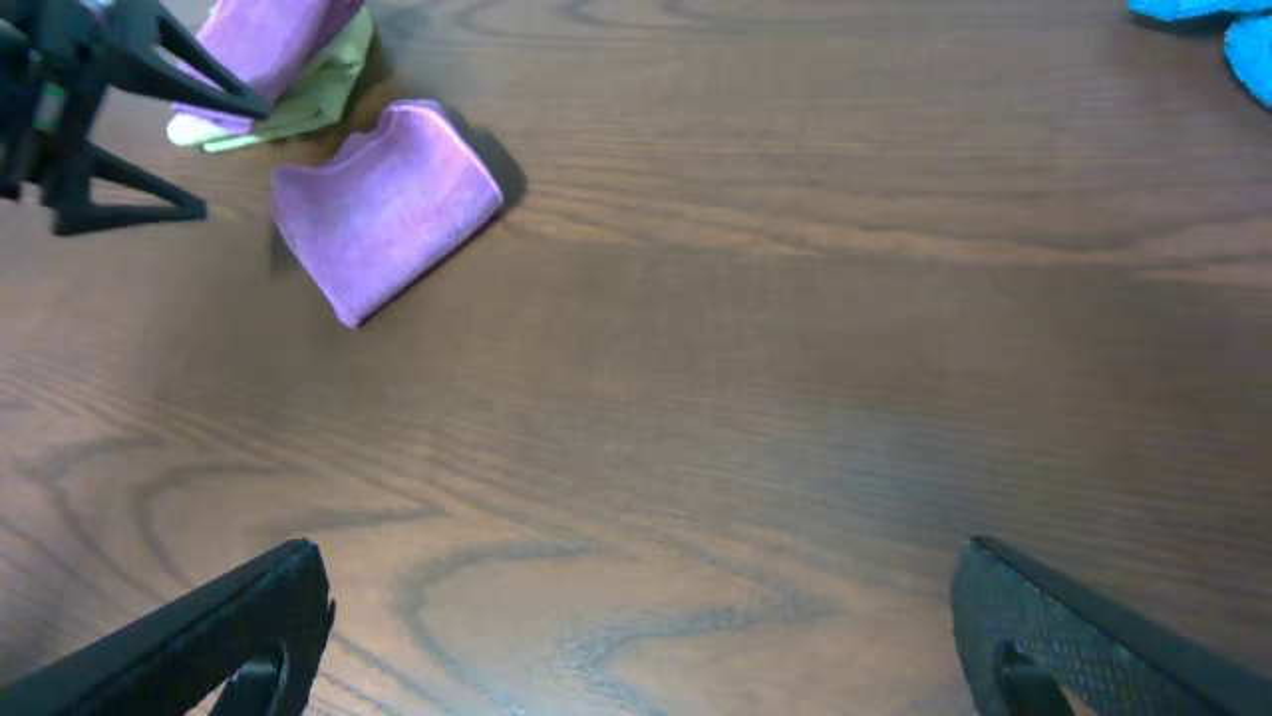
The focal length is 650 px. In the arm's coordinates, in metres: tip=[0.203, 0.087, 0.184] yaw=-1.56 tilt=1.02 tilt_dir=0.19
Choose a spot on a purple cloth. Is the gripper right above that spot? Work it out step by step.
Purple cloth: pixel (378, 211)
Spot straight below the gripper: (765, 699)
Error right in the image: about -0.218 m
Error up in the image: about 0.283 m
Image right, in the arm's axes = (cos(yaw), sin(yaw)) = (cos(-1.56), sin(-1.56)) = (0.011, -1.000)
Image up, in the arm's axes = (-sin(yaw), cos(yaw)) = (1.000, 0.011)
Move = error right * image right + error up * image up = -0.218 * (0.011, -1.000) + 0.283 * (1.000, 0.011) = (0.281, 0.221) m
New position = tip + move = (0.203, 0.087) + (0.281, 0.221) = (0.484, 0.308) m
Distance to move = sqrt(0.281^2 + 0.221^2) = 0.357 m
Lined up (within 0.02 m)? 0.357 >= 0.02, so no
